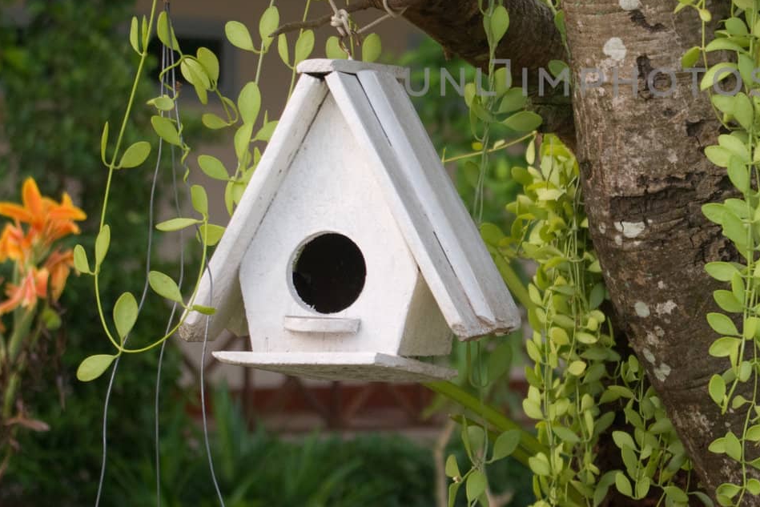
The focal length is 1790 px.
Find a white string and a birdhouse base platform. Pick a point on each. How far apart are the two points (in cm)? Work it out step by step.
White string: pixel (333, 5), depth ≈ 125.7 cm
Birdhouse base platform: pixel (340, 366), depth ≈ 123.0 cm
Offset in the image plane ≈ 24.9 cm
Depth offset = 125.7 − 123.0 = 2.7 cm
Total distance = √(offset in the image plane² + depth offset²) = √(24.9² + 2.7²) = 25.0 cm
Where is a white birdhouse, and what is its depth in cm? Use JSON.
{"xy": [351, 242], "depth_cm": 133.3}
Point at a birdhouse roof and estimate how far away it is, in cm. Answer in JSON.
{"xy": [392, 183], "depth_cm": 122.7}
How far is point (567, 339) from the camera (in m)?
1.41
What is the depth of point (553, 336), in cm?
141.4
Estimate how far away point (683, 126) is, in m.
1.26
